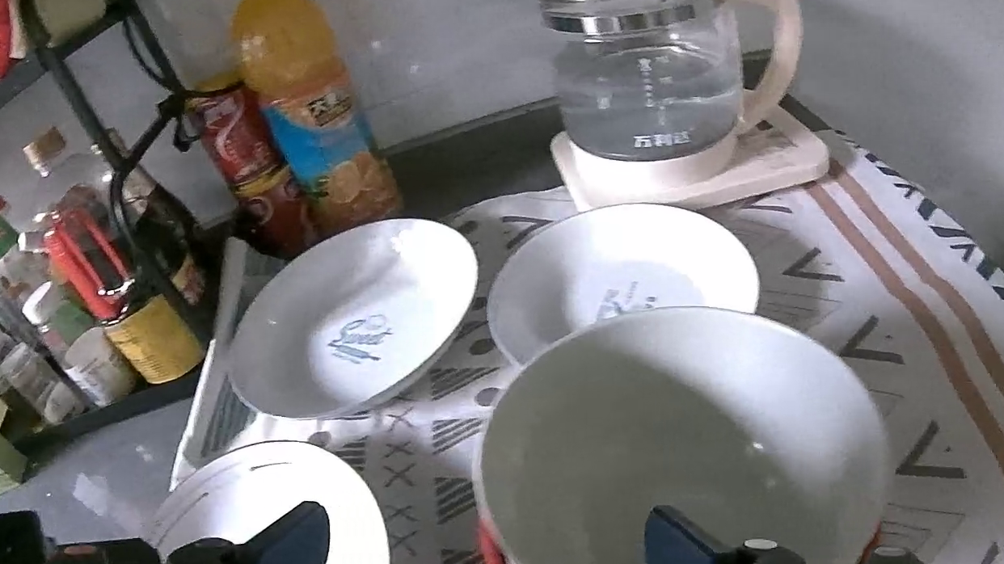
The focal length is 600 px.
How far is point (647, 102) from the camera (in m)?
0.372
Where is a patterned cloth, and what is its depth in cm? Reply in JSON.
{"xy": [999, 438], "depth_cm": 24.8}
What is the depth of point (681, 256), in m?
0.394
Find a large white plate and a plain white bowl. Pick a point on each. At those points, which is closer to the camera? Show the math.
Large white plate: pixel (370, 306), depth ≈ 46.7 cm
Plain white bowl: pixel (604, 263), depth ≈ 41.7 cm
Comparison: 41.7 < 46.7
Answer: plain white bowl
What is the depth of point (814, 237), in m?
0.387
